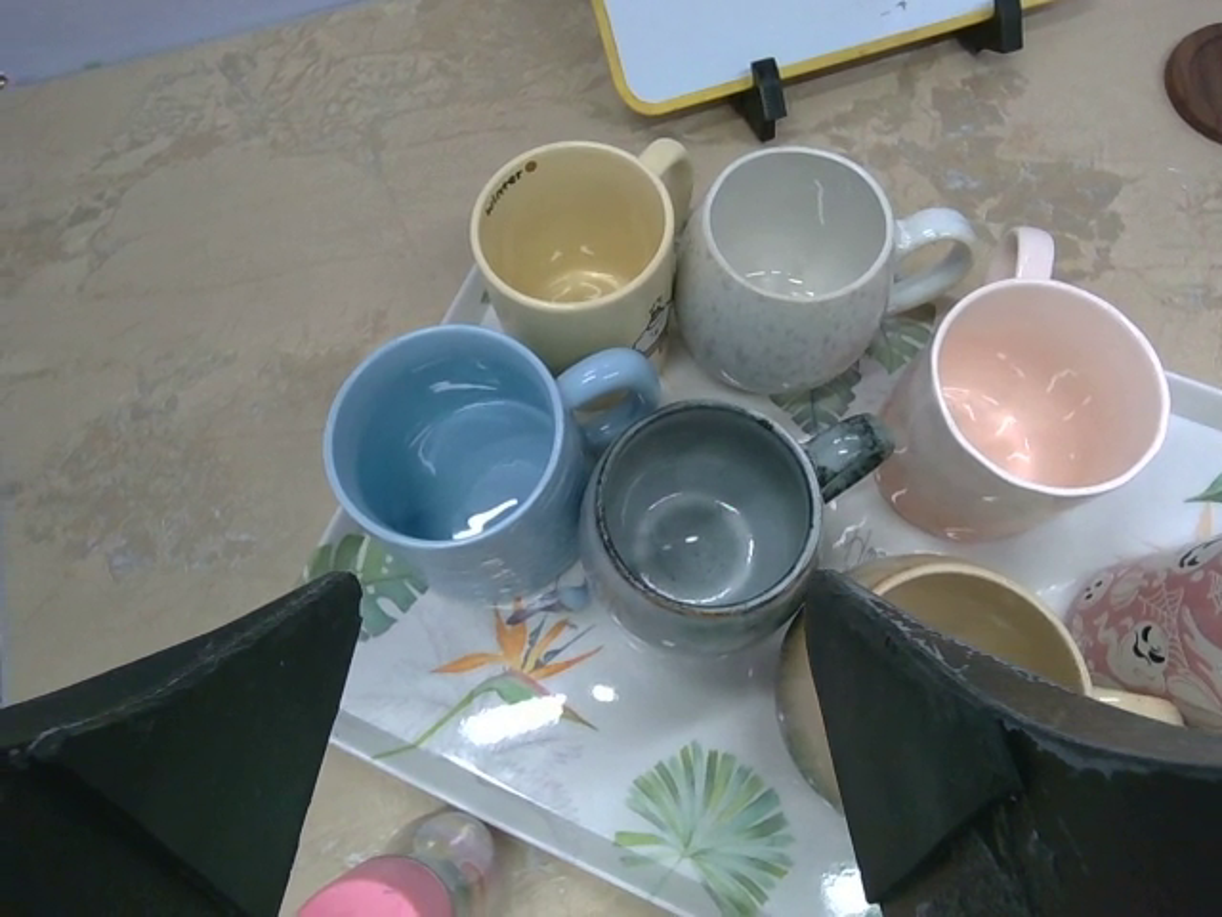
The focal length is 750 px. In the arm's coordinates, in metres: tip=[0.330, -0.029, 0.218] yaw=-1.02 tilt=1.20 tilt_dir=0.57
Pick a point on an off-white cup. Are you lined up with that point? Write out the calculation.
Off-white cup: pixel (575, 220)
Spot straight below the gripper: (619, 676)
Error right in the picture ≈ -0.017 m
Error up in the picture ≈ 0.191 m
Picture right, in the arm's axes = (cos(yaw), sin(yaw)) = (cos(-1.02), sin(-1.02)) = (0.523, -0.852)
Picture up, in the arm's axes = (-sin(yaw), cos(yaw)) = (0.852, 0.523)
Move = error right × picture right + error up × picture up = -0.017 × (0.523, -0.852) + 0.191 × (0.852, 0.523) = (0.154, 0.114) m
Target = tip + move = (0.330, -0.029) + (0.154, 0.114) = (0.484, 0.085) m
Distance to move = √(0.154² + 0.114²) = 0.192 m
Lined up (within 0.02 m)? 0.192 ≥ 0.02, so no
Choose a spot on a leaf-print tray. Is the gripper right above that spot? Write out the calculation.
Leaf-print tray: pixel (638, 763)
Spot straight below the gripper: (619, 676)
Error right in the picture ≈ 0.008 m
Error up in the picture ≈ -0.035 m
Picture right, in the arm's axes = (cos(yaw), sin(yaw)) = (cos(-1.02), sin(-1.02)) = (0.523, -0.852)
Picture up, in the arm's axes = (-sin(yaw), cos(yaw)) = (0.852, 0.523)
Move = error right × picture right + error up × picture up = 0.008 × (0.523, -0.852) + (-0.035) × (0.852, 0.523) = (-0.026, -0.025) m
Target = tip + move = (0.330, -0.029) + (-0.026, -0.025) = (0.304, -0.054) m
Distance to move = √((-0.026)² + (-0.025)²) = 0.036 m
Lined up (within 0.02 m)? 0.036 ≥ 0.02, so no
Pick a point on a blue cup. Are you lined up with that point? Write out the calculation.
Blue cup: pixel (455, 447)
Spot straight below the gripper: (619, 676)
Error right in the picture ≈ -0.076 m
Error up in the picture ≈ 0.102 m
Picture right, in the arm's axes = (cos(yaw), sin(yaw)) = (cos(-1.02), sin(-1.02)) = (0.523, -0.852)
Picture up, in the arm's axes = (-sin(yaw), cos(yaw)) = (0.852, 0.523)
Move = error right × picture right + error up × picture up = -0.076 × (0.523, -0.852) + 0.102 × (0.852, 0.523) = (0.047, 0.118) m
Target = tip + move = (0.330, -0.029) + (0.047, 0.118) = (0.377, 0.089) m
Distance to move = √(0.047² + 0.118²) = 0.127 m
Lined up (within 0.02 m)? 0.127 ≥ 0.02, so no
